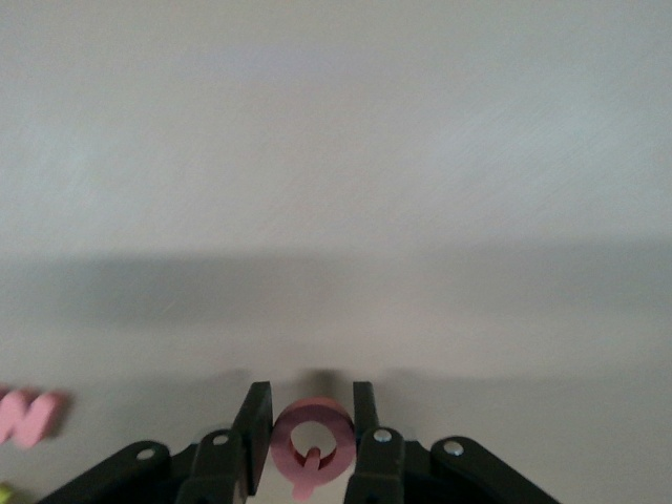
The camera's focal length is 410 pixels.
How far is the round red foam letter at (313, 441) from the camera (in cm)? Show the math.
True size ≈ 3.3 cm
Opposite edges: (292, 404), (334, 479)
Size in pixels = sqrt((334 - 292)^2 + (479 - 404)^2) = 86 px
Distance from the camera = focal length * true size / size in pixels = 410 * 3.3 / 86 = 15.7 cm
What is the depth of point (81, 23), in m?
0.17
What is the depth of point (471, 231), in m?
0.17
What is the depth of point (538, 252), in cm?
17.3
